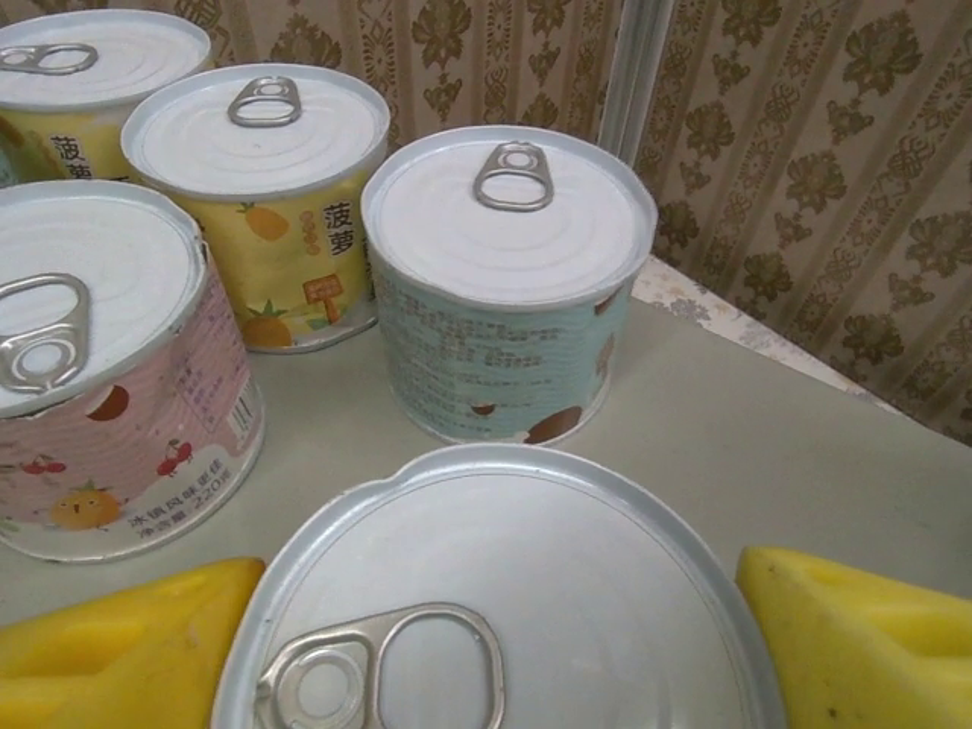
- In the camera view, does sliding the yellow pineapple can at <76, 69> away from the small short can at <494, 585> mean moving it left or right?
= left
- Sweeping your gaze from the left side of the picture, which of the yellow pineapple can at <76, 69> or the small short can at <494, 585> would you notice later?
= the small short can
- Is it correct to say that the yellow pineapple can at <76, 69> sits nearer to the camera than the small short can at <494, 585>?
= no
